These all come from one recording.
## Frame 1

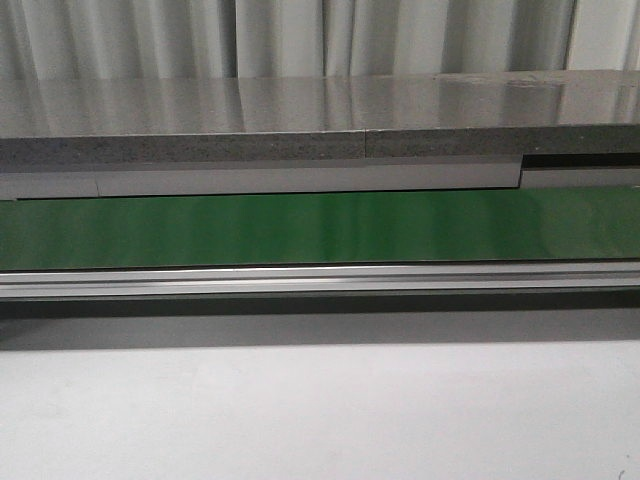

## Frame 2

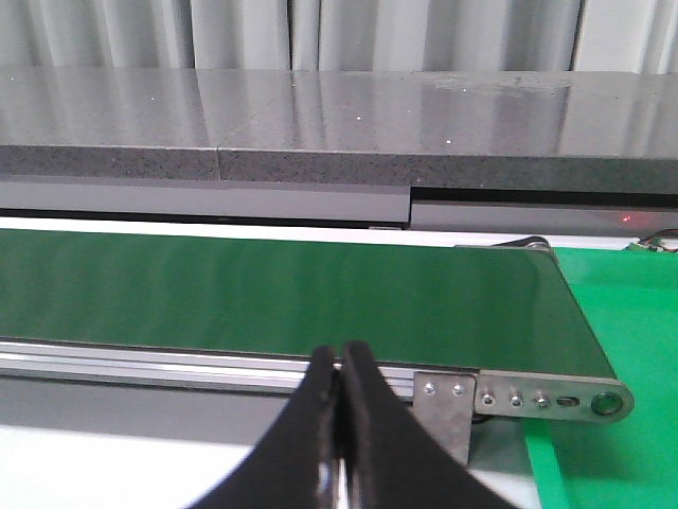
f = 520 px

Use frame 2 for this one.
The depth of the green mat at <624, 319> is 44.9 cm.
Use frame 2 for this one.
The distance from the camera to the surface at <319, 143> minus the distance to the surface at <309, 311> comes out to 26.3 cm.
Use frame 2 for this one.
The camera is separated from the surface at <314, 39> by 112.4 cm.
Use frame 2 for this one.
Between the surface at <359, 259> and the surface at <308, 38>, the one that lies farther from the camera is the surface at <308, 38>.
